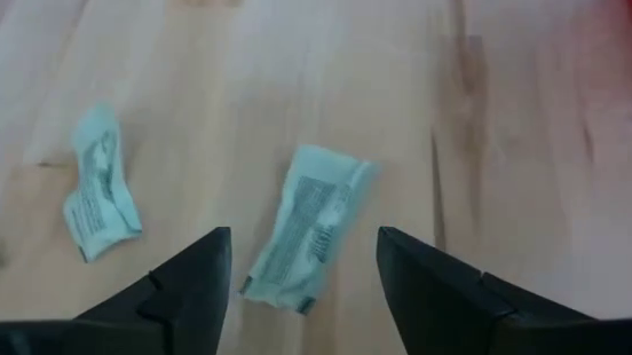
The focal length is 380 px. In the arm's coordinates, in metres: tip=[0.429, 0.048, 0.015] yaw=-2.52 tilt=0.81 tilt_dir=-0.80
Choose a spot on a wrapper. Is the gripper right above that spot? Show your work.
Wrapper: at (309, 227)
Spot straight below the gripper: (317, 263)
Gap right in the picture ≈ -0.001 m
Gap up in the picture ≈ 0.012 m
Picture right, in the arm's axes = (cos(yaw), sin(yaw)) = (cos(-2.52), sin(-2.52)) = (-0.813, -0.582)
Picture up, in the arm's axes = (-sin(yaw), cos(yaw)) = (0.582, -0.813)
Move = gap right × picture right + gap up × picture up = -0.001 × (-0.813, -0.582) + 0.012 × (0.582, -0.813) = (0.008, -0.009) m
Target = tip + move = (0.429, 0.048) + (0.008, -0.009) = (0.437, 0.039) m
Distance to move = √(0.008² + (-0.009)²) = 0.012 m
Lined up (within 0.02 m)? 0.012 < 0.02, so yes
